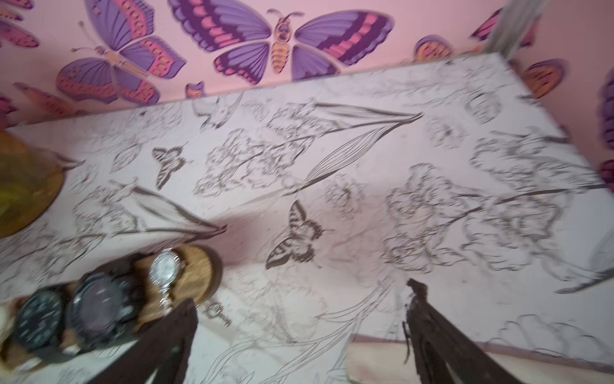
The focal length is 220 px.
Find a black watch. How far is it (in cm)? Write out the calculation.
Position in the image: (107, 303)
Edges: (90, 273), (126, 341)
Size in pixels = sqrt((126 - 90)^2 + (341 - 273)^2) = 77 px
Real size ≈ 5.9 cm
Distance = focal length * real size / size in pixels = 220 * 5.9 / 77 = 16.9 cm
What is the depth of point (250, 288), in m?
0.252
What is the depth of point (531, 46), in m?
0.358
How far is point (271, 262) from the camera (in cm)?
26.3
